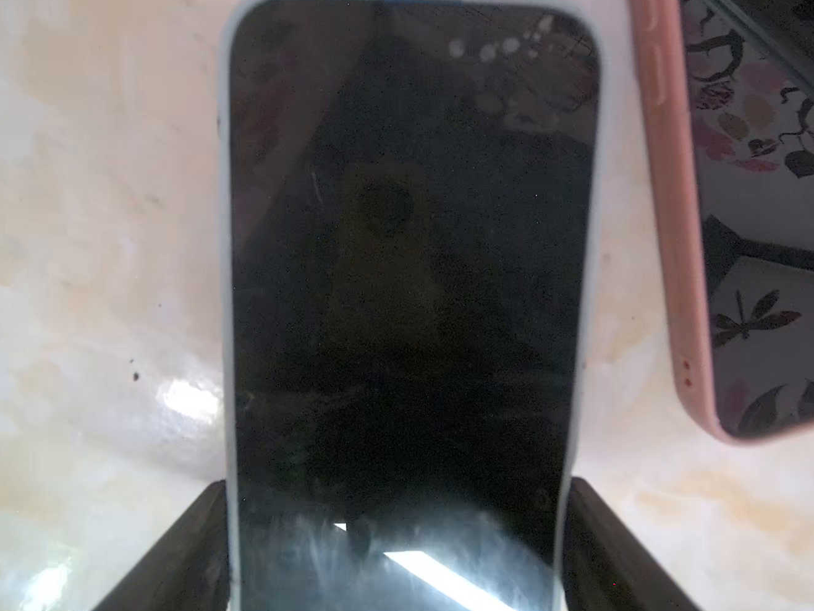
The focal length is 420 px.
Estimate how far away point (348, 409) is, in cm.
8.2
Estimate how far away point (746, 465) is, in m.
0.114
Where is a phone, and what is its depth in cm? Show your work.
Location: (361, 506)
Edge pixels: (225, 319), (584, 322)
Apparent span = sqrt((584 - 225)^2 + (322 - 319)^2) = 359 px
True span ≈ 7.1 cm
Depth = focal length * true span / apparent span = 420 * 7.1 / 359 = 8.3 cm
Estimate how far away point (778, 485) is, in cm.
11.6
